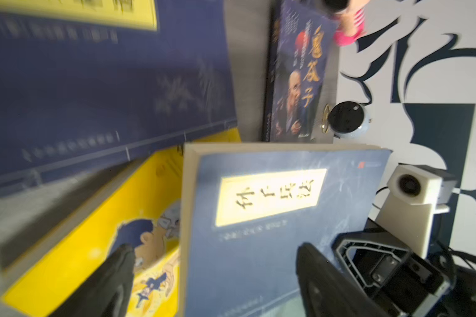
If each object's y is its pixel distance from the top edge of the image, which is farther from zero, the navy shelved book near (89, 46) or the yellow shelved book near (130, 213)? Answer: The yellow shelved book.
If each object's y is its pixel distance from the top edge of the image, which is nearer zero, the yellow shelved book near (130, 213) or the navy shelved book near (89, 46)? Answer: The navy shelved book.
